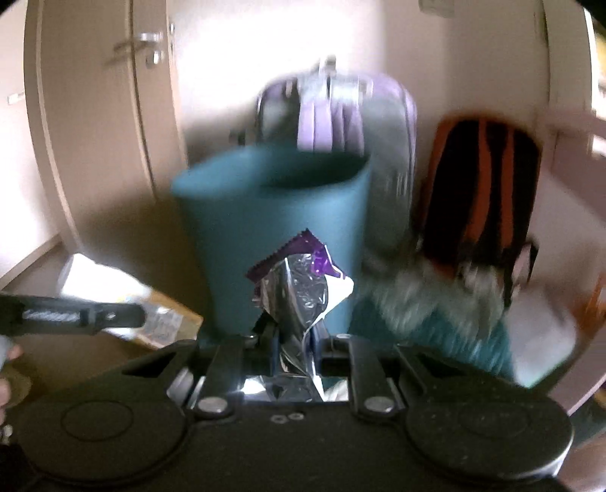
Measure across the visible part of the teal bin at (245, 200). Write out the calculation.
Actual size ≈ 19.8 cm
Edge pixels: (196, 253), (366, 205)
Size in pixels = sqrt((366 - 196)^2 + (253 - 205)^2) = 177 px
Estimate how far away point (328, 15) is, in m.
0.485
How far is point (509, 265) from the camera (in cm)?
51.0
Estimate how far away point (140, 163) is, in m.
0.753
